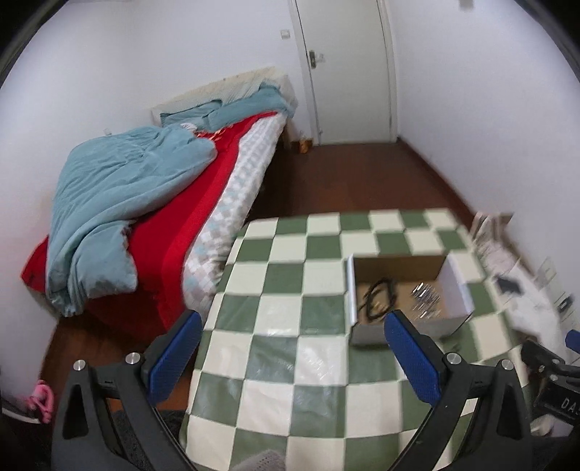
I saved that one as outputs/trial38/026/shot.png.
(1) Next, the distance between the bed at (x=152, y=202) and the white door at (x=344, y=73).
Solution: About 207.3 centimetres.
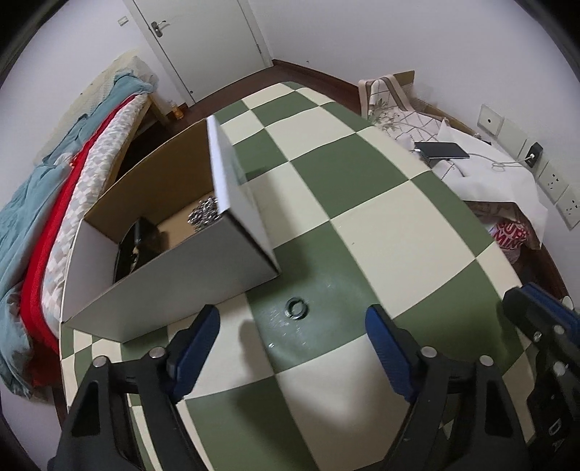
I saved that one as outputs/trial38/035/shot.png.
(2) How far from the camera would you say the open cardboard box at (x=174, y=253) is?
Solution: It's about 9.2 centimetres away.
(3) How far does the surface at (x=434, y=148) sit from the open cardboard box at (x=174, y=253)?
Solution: About 60.9 centimetres apart.
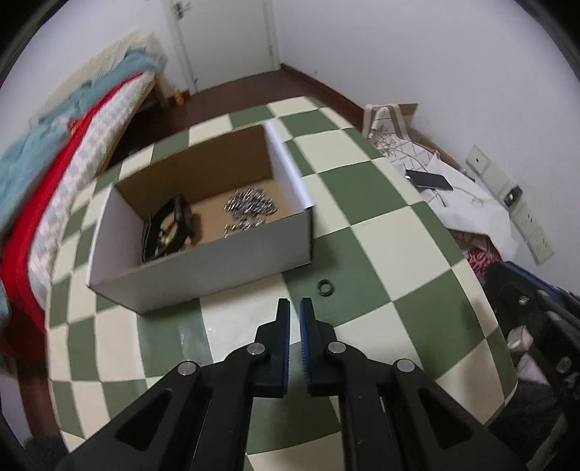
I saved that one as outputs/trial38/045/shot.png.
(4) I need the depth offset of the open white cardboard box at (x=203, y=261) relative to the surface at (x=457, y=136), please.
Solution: -41.2 centimetres.
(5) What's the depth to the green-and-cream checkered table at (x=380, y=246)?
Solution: It's roughly 19.0 centimetres from the lens.
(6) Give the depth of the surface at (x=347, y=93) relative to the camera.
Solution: Looks like 106.7 centimetres.
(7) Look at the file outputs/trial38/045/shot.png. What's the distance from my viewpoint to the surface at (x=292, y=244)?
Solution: Approximately 15.3 centimetres.
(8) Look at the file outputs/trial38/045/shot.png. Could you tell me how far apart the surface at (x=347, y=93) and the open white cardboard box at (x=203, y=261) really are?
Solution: Roughly 136.5 centimetres in a straight line.
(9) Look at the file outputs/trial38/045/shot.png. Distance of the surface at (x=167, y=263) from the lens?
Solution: The camera is 12.5 centimetres from the surface at (x=167, y=263).
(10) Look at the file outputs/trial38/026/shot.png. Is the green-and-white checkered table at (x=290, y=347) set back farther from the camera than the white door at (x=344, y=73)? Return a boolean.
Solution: False
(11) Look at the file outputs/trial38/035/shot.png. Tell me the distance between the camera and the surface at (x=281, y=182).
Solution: Around 18.7 centimetres.
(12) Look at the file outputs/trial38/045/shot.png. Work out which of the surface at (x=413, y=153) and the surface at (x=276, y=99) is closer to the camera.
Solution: Pretty sure it's the surface at (x=413, y=153).
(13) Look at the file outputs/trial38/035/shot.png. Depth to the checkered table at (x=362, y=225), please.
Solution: About 14.7 centimetres from the camera.
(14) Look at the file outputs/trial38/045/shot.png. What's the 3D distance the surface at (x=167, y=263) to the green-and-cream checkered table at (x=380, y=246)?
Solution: Just about 17.2 centimetres.
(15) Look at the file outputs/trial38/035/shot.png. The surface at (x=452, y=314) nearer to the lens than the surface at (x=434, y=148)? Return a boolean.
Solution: True
